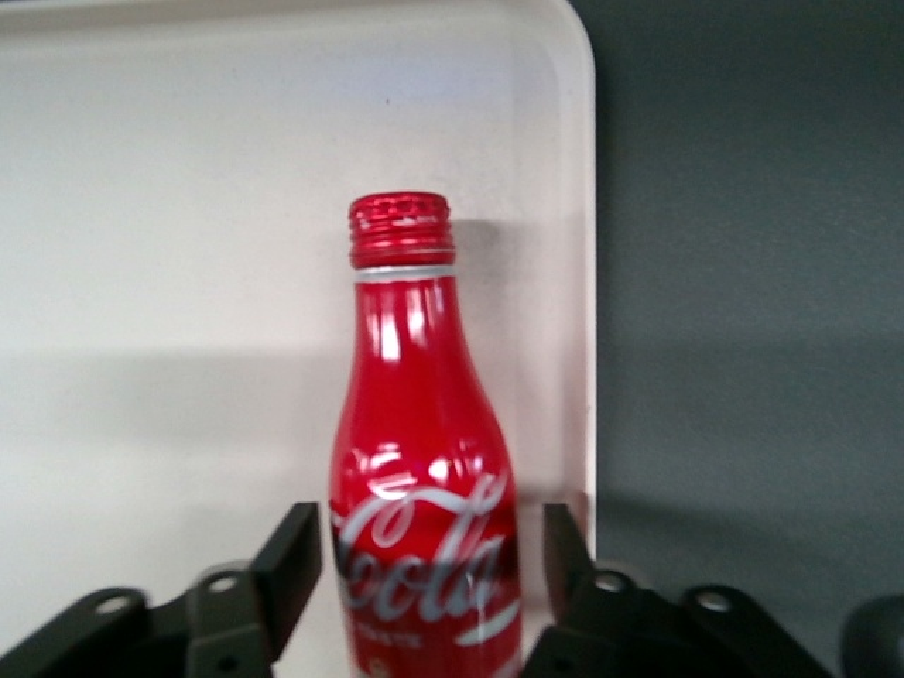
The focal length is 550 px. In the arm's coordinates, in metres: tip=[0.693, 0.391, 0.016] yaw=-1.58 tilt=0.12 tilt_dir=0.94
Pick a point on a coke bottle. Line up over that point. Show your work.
Coke bottle: pixel (424, 466)
Going straight down, the gripper lands at: (424, 526)
Offset right in the picture: about 0.004 m
Offset up in the picture: about 0.023 m
Picture right, in the arm's axes = (cos(yaw), sin(yaw)) = (cos(-1.58), sin(-1.58)) = (-0.009, -1.000)
Picture up, in the arm's axes = (-sin(yaw), cos(yaw)) = (1.000, -0.009)
Move = offset right * picture right + offset up * picture up = 0.004 * (-0.009, -1.000) + 0.023 * (1.000, -0.009) = (0.023, -0.004) m
Goal = tip + move = (0.693, 0.391) + (0.023, -0.004) = (0.716, 0.387) m
Distance to move = sqrt(0.023^2 + (-0.004)^2) = 0.023 m
Lined up before the move (within 0.02 m)? 0.023 >= 0.02, so no
